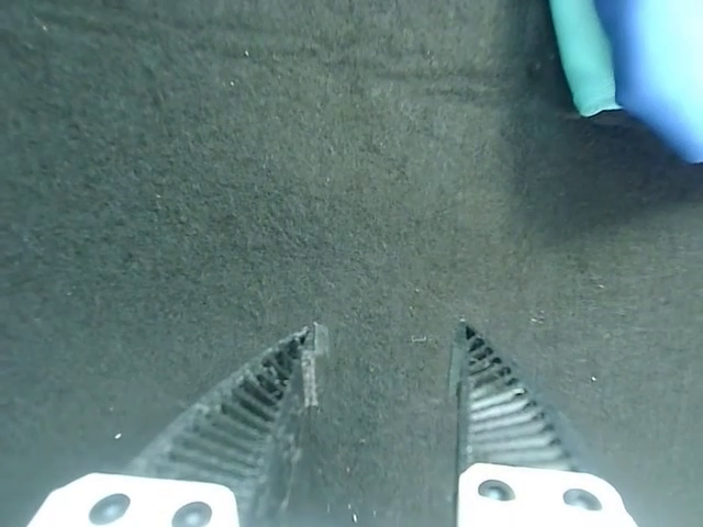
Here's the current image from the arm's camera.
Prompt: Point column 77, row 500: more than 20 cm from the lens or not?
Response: No

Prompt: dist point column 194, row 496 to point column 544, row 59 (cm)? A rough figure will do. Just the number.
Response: 18

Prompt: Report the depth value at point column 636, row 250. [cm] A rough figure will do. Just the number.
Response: 18

